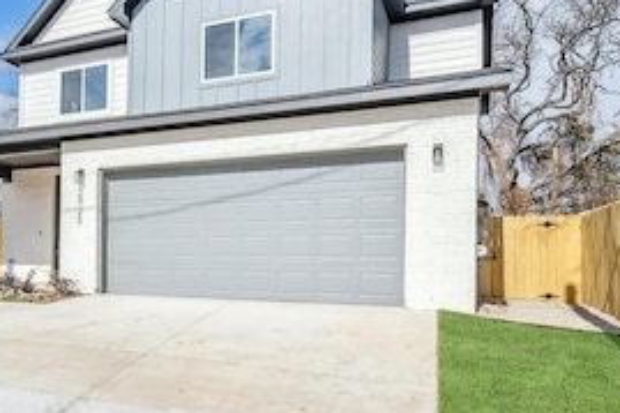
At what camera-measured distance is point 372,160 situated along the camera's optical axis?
395 inches

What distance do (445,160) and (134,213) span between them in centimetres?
546

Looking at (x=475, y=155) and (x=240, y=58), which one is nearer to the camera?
(x=475, y=155)

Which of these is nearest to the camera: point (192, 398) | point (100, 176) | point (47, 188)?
point (192, 398)

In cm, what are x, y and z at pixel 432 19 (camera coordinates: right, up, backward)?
(231, 381, -1303)

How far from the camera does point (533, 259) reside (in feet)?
48.1

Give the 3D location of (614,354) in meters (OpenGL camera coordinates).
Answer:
(2.99, -1.46, -7.43)

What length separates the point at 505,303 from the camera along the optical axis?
12.7 m

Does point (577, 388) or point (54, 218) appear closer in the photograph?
point (577, 388)

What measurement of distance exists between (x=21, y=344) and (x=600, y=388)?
5584 millimetres

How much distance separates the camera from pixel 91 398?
5084mm

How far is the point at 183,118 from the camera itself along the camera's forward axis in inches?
421

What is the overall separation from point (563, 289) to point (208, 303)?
8105 millimetres

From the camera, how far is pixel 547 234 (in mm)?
14616

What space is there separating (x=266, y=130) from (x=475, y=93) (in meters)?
3.21

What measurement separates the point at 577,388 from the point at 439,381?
106 cm

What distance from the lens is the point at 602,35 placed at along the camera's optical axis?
26.5m

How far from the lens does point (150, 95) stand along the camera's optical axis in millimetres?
12013

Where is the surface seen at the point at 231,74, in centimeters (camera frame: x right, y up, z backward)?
(-154, 252, -1158)

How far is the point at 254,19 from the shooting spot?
1156cm

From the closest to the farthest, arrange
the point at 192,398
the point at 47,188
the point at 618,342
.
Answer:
the point at 192,398, the point at 618,342, the point at 47,188

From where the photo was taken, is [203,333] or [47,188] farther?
[47,188]

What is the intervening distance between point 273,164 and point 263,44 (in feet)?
8.43
